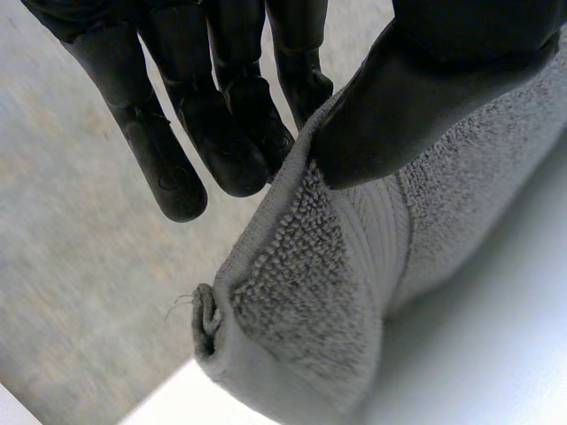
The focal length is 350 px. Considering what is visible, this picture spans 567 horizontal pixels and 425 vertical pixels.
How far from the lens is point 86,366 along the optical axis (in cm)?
52.8

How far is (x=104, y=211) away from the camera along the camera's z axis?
1.807ft

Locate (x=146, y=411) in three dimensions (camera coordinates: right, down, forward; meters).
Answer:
(-0.207, 0.295, 0.518)

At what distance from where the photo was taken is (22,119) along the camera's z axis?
518mm

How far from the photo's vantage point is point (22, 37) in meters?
0.53

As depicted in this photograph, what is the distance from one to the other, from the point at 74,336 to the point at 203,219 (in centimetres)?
26.5

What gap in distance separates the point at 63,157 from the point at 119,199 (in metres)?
0.10

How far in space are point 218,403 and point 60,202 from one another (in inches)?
14.88

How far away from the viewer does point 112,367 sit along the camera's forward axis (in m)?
0.54

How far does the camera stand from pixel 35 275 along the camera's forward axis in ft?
1.68

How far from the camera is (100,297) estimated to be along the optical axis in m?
0.54

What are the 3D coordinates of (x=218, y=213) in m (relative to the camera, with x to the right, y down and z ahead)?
(-0.117, -0.003, 0.619)

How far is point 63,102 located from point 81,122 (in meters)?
0.04

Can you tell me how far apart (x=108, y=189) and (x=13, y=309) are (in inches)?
8.56

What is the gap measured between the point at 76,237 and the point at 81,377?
0.21 m

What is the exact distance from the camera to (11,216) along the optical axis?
1.657 feet

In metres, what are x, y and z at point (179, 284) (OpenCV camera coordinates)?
(-0.177, 0.117, 0.586)

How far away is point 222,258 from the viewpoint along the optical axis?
61.6 centimetres
